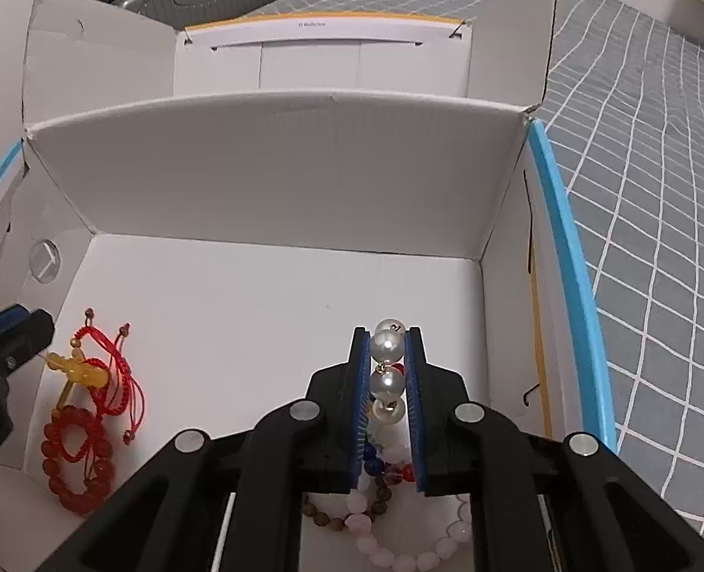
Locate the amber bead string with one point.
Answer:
(77,369)

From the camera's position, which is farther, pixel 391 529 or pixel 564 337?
pixel 391 529

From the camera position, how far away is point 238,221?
23.5 cm

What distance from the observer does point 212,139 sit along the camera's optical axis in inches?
6.99

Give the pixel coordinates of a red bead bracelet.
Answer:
(77, 465)

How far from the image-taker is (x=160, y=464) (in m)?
0.062

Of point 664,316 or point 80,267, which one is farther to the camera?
point 80,267

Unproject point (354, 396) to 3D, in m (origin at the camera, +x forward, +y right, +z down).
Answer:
(0.087, 0.000, 0.027)

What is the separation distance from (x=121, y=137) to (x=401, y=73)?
27.7 cm

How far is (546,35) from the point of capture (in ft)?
0.405

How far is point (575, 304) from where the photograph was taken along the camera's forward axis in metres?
0.099

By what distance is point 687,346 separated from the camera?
0.621 ft

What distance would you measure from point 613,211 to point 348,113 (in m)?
0.260

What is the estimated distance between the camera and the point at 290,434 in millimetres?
73

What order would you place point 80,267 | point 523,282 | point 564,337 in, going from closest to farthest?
point 564,337 < point 523,282 < point 80,267

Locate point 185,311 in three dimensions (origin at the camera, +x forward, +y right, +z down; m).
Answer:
(0.233, -0.113, 0.019)

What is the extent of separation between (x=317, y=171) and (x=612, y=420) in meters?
0.173

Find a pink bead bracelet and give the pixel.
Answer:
(411, 559)

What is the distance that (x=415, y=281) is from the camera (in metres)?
0.235

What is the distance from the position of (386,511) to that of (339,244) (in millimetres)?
166

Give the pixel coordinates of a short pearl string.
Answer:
(387, 369)
